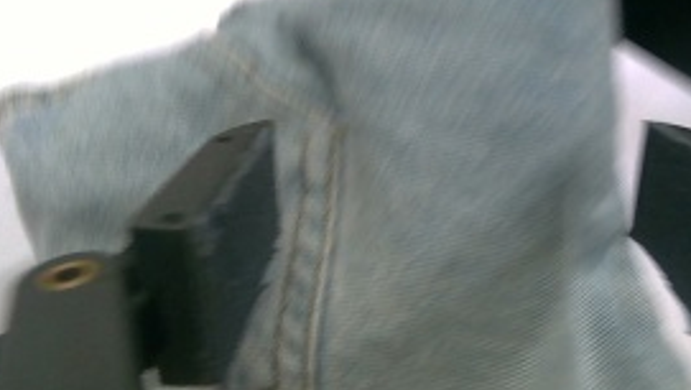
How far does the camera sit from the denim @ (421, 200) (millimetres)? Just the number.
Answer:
98
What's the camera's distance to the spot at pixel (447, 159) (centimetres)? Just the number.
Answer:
9.8
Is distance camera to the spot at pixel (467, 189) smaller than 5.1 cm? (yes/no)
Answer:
no
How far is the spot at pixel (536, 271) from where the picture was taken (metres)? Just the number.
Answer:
0.105
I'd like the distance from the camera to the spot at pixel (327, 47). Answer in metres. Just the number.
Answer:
0.108
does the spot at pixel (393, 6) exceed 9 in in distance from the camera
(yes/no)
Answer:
no
